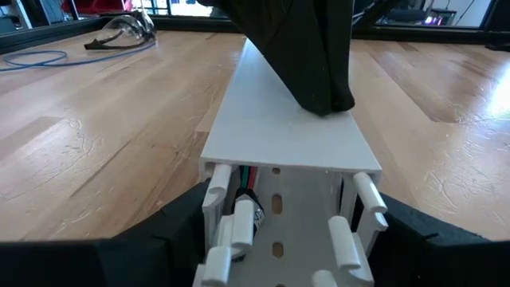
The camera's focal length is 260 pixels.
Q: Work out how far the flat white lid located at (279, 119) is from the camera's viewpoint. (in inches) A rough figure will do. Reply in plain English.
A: Close to 4 in.
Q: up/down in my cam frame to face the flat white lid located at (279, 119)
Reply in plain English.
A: Up in the wrist-cam view.
